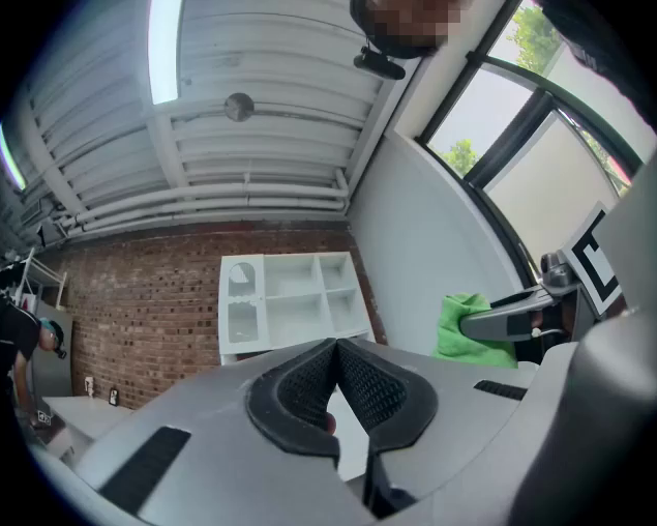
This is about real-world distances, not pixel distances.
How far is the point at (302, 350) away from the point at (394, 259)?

~1.36 meters

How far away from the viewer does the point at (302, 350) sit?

About 0.09 meters.

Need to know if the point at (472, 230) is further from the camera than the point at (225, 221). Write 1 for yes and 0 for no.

0

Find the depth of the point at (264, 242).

Approximately 1.52 meters.

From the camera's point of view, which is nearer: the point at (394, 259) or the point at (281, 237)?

The point at (394, 259) is nearer.

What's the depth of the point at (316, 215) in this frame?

Approximately 1.82 meters.

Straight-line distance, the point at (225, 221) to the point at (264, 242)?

That's roughly 0.55 meters.

